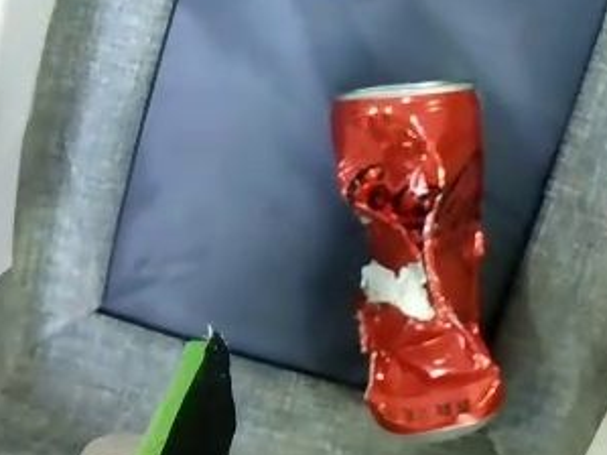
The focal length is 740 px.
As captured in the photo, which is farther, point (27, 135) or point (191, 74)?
point (191, 74)

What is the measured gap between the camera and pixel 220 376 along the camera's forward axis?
139mm

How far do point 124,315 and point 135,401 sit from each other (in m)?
0.035

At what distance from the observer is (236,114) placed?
27.4 cm

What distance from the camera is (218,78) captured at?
10.62 inches

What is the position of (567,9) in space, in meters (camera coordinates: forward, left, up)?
(0.257, -0.099, 0.082)

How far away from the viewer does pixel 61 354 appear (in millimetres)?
281

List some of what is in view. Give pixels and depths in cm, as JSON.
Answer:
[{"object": "red can", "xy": [415, 256], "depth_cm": 24.1}]

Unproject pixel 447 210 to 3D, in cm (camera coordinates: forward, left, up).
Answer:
(23.9, -4.7, 0.6)

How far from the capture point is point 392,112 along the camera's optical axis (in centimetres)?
22.7

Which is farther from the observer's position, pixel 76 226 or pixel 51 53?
pixel 76 226

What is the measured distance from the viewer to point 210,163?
10.99 inches

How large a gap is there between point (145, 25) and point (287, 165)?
75mm

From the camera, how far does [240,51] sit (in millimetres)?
267

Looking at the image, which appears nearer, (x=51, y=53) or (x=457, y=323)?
(x=51, y=53)

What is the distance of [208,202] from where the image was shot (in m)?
0.283

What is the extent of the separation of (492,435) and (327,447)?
7.0cm
